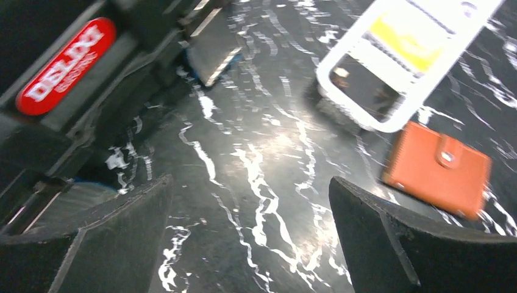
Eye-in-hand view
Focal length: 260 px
Quick check: width of the brown card holder? A rough figure will do. -> About 4 inches
Give me the range from the camera to the brown card holder. A rough figure will do. -> About 12 inches
